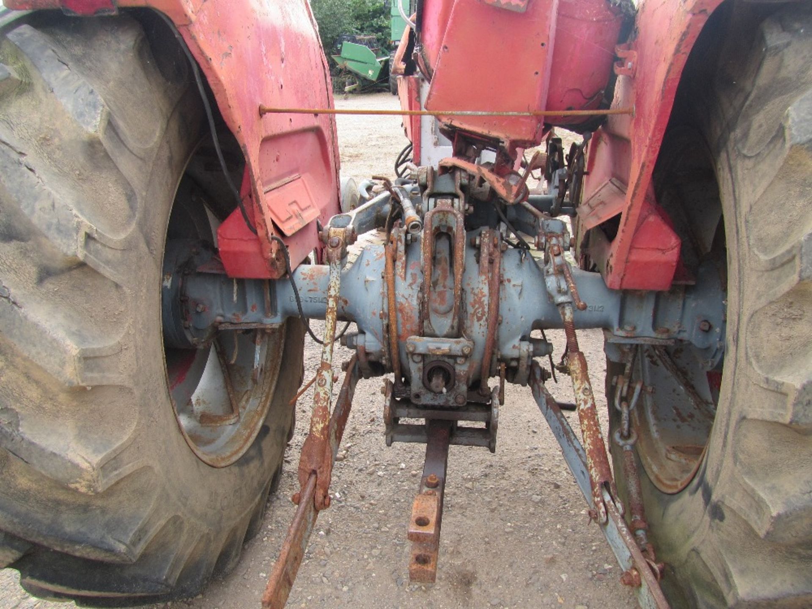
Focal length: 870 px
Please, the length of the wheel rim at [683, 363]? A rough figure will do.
Estimated 87 cm.

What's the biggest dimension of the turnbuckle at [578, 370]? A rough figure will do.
Looks like 64 cm.

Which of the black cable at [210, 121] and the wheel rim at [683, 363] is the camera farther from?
The more distant is the wheel rim.

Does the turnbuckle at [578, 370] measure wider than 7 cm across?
No

